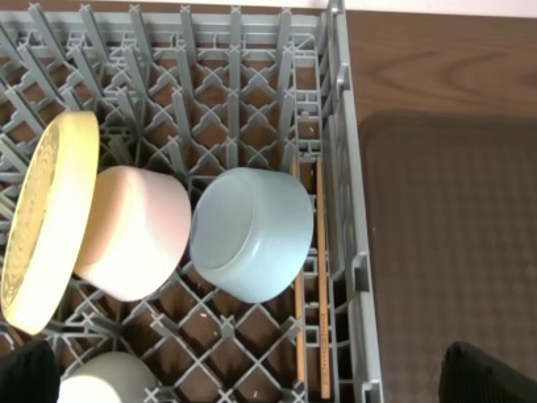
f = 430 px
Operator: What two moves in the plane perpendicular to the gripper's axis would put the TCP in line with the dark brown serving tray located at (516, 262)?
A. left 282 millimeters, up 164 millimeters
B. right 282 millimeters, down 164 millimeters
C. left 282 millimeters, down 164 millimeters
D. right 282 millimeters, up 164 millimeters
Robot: B
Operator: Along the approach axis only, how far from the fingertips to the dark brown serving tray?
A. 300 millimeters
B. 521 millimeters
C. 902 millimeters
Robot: A
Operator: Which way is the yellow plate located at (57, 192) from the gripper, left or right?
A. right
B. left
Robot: B
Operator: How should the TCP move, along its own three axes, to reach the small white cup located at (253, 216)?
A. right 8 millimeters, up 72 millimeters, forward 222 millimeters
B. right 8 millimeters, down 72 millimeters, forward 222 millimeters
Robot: B
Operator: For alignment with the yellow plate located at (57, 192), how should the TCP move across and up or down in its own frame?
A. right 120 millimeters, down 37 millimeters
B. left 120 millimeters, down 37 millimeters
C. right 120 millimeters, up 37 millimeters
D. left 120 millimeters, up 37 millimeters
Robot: B
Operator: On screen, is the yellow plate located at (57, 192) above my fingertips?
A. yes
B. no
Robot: A
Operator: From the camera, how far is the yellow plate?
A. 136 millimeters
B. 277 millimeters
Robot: B
